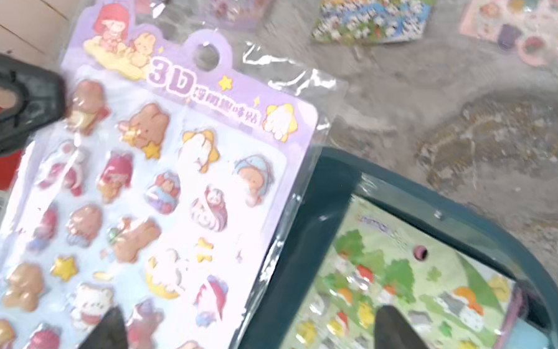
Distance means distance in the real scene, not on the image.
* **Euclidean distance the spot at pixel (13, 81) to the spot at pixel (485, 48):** 0.267 meters
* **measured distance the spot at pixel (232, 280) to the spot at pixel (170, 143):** 0.051 meters
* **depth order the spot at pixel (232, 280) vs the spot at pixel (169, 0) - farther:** the spot at pixel (169, 0)
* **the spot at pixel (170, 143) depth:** 0.149 meters
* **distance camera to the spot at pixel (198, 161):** 0.150 meters
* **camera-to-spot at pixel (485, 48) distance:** 0.271 meters
